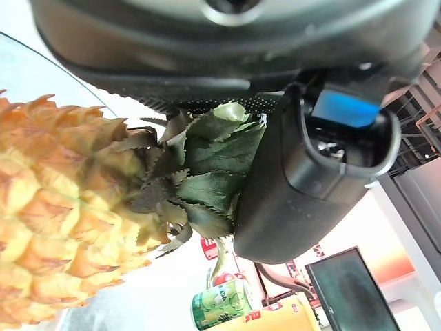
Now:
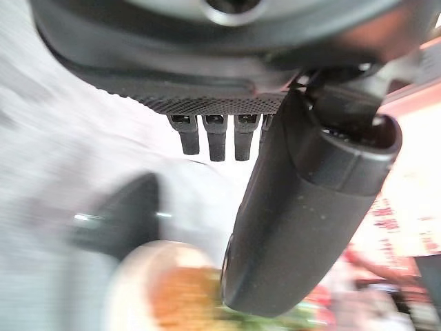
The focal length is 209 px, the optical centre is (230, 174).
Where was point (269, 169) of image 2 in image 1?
on the gripper
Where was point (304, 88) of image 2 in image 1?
on the gripper
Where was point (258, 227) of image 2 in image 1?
on the gripper
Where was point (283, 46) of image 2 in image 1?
on the gripper
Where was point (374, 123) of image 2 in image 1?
on the gripper
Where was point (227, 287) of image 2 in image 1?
moved
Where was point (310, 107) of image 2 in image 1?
on the gripper
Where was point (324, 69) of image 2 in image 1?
on the gripper
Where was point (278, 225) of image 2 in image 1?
on the gripper
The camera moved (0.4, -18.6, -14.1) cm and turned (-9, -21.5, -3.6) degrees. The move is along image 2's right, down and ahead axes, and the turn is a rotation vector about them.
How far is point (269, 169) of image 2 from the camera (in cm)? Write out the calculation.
Match in image 1: it moves with the camera, so can't triangulate
Depth: about 6.2 cm
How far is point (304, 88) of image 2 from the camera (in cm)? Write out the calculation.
Match in image 1: it moves with the camera, so can't triangulate
Depth: about 5.6 cm
